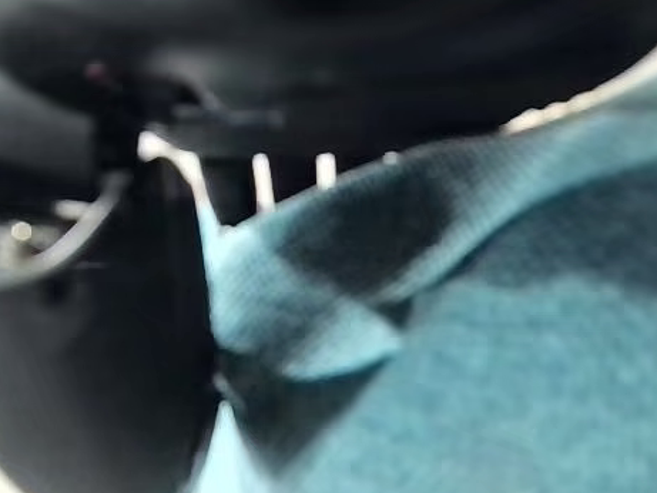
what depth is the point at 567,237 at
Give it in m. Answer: 0.080 m
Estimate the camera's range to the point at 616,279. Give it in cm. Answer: 7.4 cm
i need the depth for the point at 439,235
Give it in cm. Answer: 8.7 cm
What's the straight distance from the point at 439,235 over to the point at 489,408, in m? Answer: 0.034 m
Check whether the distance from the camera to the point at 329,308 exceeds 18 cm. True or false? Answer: False
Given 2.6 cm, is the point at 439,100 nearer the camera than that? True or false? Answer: False
